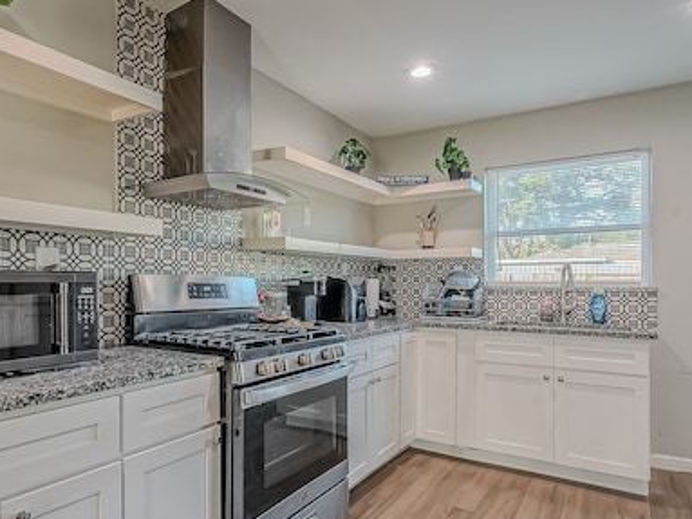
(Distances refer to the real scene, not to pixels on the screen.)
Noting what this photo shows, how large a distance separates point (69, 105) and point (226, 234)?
98 cm

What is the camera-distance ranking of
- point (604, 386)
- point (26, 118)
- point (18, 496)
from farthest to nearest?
point (604, 386), point (26, 118), point (18, 496)

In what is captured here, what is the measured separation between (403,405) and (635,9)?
2.39m

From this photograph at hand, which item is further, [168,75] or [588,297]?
[588,297]

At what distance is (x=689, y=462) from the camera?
3.13 meters

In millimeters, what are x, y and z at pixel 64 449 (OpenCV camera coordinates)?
(-754, 508, 1212)

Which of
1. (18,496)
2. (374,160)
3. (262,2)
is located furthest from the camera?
(374,160)

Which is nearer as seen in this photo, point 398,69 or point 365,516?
point 365,516

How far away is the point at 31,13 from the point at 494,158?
9.85 ft

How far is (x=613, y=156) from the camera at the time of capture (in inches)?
135

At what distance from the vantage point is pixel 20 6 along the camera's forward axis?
5.74 feet

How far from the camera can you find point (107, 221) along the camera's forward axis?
1.70 m

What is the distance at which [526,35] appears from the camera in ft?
8.53

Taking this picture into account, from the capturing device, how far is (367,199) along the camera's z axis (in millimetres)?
3931

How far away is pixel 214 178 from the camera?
6.42 feet

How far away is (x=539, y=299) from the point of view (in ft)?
11.6

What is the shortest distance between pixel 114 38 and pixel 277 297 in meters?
1.55

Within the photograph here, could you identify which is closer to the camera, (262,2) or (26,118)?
(26,118)

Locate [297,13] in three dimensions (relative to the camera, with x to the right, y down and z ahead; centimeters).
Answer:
(-24, -114, 237)

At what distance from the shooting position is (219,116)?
229 centimetres

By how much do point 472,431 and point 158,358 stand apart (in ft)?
7.28

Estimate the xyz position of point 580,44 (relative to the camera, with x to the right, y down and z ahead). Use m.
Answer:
(1.21, -1.11, 2.71)

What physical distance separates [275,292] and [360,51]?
142cm
